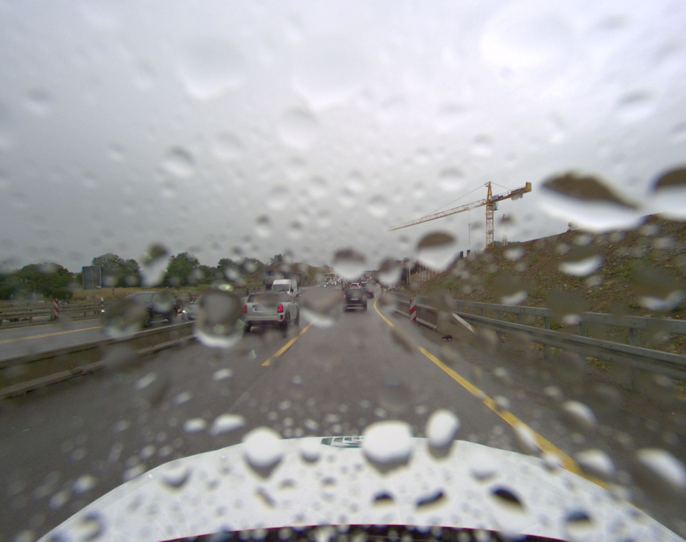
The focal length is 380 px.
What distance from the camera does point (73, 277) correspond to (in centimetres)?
2265

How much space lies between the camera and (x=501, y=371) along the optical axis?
707 centimetres

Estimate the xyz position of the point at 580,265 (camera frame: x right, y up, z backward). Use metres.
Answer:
(11.59, 0.24, -18.69)

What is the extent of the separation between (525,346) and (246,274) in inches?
384

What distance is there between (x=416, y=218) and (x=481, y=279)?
1437cm

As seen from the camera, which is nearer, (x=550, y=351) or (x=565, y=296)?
(x=550, y=351)

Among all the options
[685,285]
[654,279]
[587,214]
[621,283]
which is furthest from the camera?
[587,214]

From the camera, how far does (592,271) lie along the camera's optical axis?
16.8m

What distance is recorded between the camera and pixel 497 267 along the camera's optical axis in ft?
96.3

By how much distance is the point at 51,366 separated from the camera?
667 cm

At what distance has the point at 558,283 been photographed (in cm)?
1833

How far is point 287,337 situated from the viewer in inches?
551

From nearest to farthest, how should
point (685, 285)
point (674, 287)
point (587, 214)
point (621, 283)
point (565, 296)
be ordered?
point (685, 285)
point (674, 287)
point (621, 283)
point (565, 296)
point (587, 214)

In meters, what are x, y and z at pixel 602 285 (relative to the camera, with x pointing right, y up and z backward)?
(10.29, -0.60, -15.10)

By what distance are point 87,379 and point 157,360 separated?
1.63 meters

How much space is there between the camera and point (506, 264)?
93.1 feet

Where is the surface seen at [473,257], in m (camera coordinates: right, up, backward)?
(14.04, 1.35, -41.36)

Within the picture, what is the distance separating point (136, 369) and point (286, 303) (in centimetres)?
666

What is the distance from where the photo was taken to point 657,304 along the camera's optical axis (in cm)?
1131

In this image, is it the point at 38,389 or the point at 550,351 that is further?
the point at 550,351

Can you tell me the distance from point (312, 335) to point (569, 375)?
338 inches

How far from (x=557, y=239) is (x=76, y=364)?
27.4 metres

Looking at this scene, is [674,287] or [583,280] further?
[583,280]
